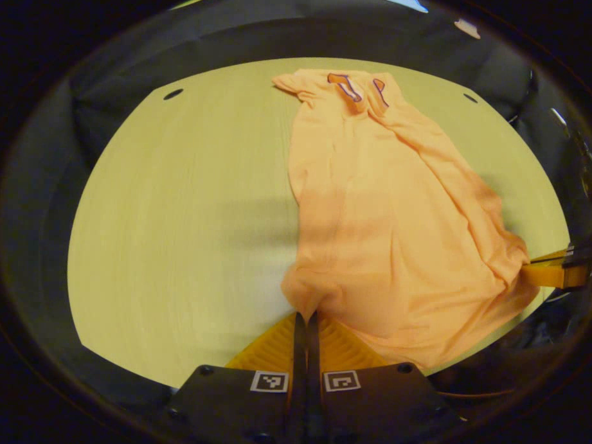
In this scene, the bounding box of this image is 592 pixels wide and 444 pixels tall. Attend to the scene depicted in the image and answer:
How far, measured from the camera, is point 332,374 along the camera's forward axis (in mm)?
63

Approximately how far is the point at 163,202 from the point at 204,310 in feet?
0.55

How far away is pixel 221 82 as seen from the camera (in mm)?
376

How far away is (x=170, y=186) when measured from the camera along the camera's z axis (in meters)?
0.24

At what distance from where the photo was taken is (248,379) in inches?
2.38

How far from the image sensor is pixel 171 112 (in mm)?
335

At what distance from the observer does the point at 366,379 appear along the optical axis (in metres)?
0.06

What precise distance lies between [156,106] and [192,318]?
22.06 inches

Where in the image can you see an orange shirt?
(389, 212)

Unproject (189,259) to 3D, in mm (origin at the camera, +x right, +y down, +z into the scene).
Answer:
(-119, 46, 203)

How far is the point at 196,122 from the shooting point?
30.0cm

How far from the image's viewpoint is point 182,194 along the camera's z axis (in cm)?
23.7

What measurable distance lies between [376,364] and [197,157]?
32.1 centimetres

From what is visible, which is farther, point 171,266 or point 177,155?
point 177,155

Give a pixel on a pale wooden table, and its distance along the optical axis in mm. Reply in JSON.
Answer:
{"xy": [184, 205], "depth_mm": 230}

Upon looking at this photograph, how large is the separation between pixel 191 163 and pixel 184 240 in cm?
12.8

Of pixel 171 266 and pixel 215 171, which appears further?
pixel 215 171

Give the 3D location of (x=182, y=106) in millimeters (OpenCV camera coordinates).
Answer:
(-258, -295, 339)
